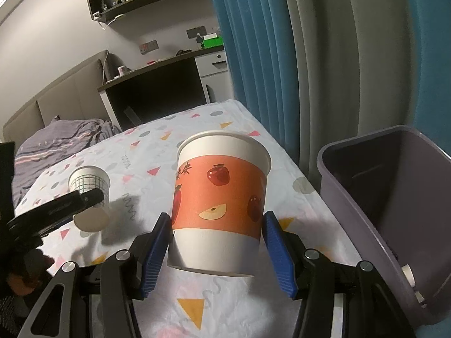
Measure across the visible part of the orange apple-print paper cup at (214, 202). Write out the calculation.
Physical size ~ 5.5 cm
Edges: (173, 198), (264, 207)
Size in the image = sqrt((264 - 173)**2 + (207 - 198)**2) = 91 px
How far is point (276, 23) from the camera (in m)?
0.365
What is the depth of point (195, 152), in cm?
12.1
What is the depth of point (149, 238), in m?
0.088
